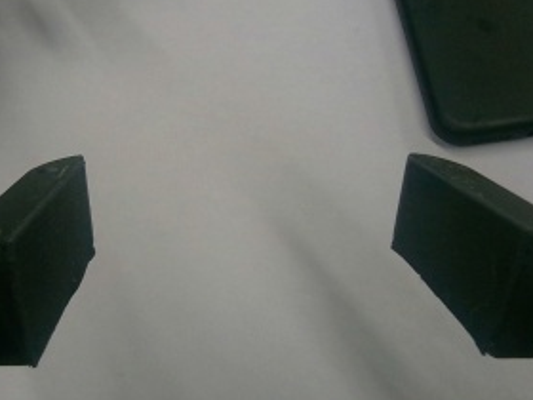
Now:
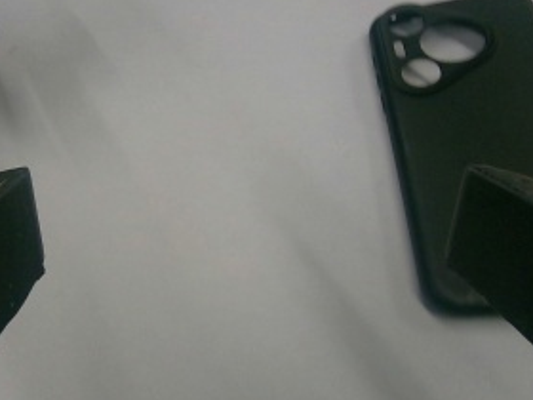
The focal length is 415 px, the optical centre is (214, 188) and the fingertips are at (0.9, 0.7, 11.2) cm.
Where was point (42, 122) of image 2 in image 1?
[79, 39]
